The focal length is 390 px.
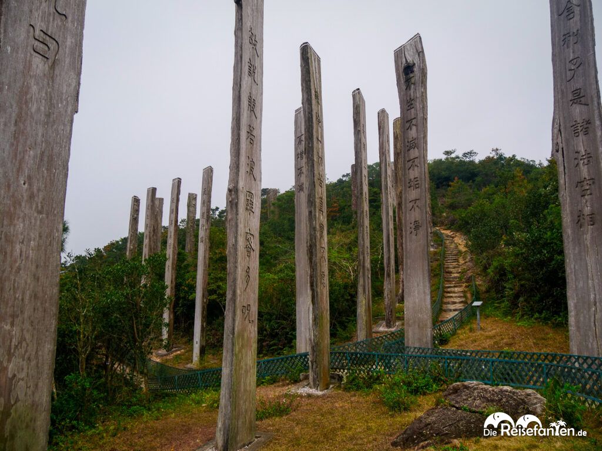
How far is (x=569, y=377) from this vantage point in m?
4.56

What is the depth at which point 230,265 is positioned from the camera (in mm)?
3961

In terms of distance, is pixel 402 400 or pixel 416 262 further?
pixel 416 262

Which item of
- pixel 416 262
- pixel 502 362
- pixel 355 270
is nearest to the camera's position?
pixel 502 362

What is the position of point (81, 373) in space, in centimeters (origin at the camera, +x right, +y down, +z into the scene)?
(-340, 229, 605)

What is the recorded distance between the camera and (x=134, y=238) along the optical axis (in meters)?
16.8

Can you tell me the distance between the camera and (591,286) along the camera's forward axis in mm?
5367

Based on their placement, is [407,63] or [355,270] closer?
[407,63]

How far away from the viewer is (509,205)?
51.0ft

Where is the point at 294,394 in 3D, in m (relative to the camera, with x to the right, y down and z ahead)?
(-0.10, 2.55, 5.89)

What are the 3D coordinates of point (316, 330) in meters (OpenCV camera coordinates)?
(0.24, 1.64, 6.12)

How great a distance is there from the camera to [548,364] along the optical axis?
15.4ft

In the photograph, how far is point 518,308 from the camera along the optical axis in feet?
33.3

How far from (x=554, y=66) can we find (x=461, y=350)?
4590 mm

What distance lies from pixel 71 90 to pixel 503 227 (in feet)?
53.7

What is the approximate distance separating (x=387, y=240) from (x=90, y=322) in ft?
26.9

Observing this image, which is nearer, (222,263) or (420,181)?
(420,181)

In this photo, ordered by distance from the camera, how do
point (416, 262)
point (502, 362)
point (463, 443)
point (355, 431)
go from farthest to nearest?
point (416, 262), point (502, 362), point (355, 431), point (463, 443)

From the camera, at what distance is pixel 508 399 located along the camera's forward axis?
373 cm

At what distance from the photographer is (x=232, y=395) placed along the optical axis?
12.3ft

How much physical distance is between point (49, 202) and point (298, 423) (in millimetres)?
3674

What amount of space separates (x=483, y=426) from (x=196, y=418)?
3.95 meters

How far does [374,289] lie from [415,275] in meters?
10.8
